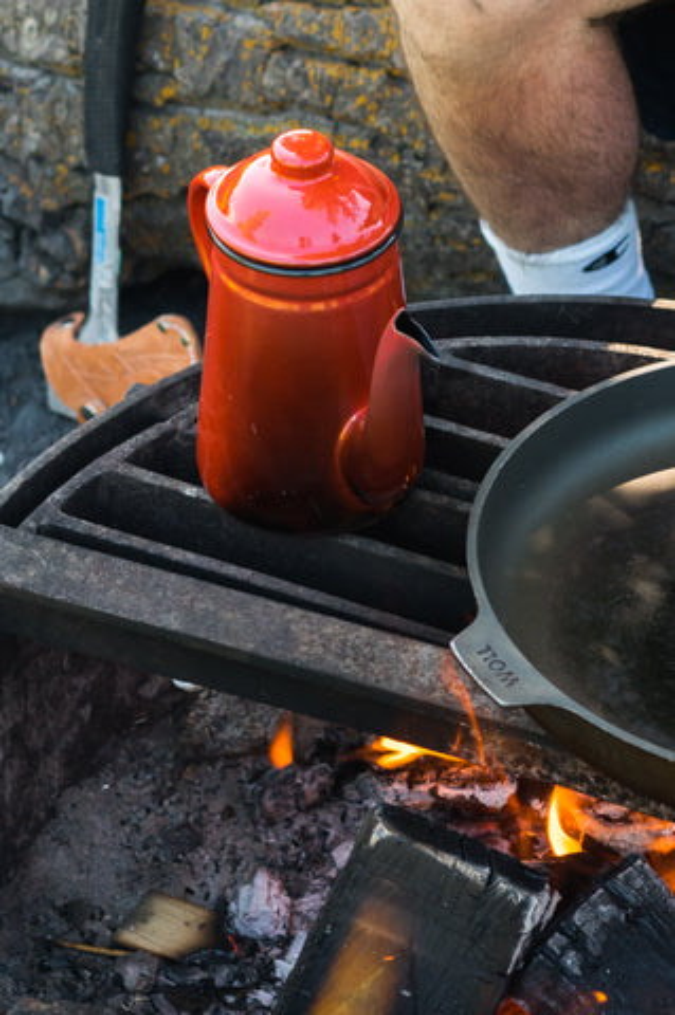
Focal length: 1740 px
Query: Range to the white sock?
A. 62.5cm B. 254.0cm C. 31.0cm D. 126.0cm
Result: D
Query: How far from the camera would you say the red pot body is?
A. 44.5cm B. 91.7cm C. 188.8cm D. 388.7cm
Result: B
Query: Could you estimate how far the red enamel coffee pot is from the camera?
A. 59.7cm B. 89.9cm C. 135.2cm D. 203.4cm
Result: B
